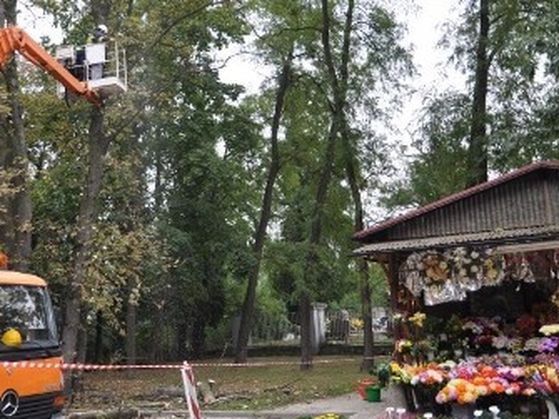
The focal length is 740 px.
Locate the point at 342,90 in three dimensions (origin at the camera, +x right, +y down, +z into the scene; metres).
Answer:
(2.21, -4.20, 26.46)

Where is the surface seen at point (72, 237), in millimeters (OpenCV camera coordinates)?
(-5670, 790, 19906)

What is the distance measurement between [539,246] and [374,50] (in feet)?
49.2

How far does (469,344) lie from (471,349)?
4.1 inches

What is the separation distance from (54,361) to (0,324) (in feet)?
2.96

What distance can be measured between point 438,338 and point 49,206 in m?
15.7

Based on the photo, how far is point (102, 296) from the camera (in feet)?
58.8

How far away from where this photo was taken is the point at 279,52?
27890mm

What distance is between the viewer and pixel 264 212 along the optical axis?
95.6 feet

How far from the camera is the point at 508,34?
2361 cm

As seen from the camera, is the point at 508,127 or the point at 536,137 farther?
the point at 508,127

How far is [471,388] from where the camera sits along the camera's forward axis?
1229cm

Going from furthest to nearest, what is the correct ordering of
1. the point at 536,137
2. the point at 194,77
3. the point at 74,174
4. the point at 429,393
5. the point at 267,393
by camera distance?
the point at 194,77 → the point at 74,174 → the point at 267,393 → the point at 536,137 → the point at 429,393

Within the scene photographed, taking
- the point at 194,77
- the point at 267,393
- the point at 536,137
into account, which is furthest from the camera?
the point at 194,77

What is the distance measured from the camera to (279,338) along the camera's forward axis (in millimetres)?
49477

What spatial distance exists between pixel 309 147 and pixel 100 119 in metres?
13.6

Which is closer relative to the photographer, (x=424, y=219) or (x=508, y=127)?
(x=424, y=219)

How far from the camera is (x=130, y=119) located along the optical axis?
20027 millimetres

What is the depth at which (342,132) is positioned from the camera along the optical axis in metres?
26.4

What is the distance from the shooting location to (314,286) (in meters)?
27.4

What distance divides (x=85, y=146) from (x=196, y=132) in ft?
31.5

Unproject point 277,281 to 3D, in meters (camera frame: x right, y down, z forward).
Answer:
(-0.12, 3.22, 33.98)
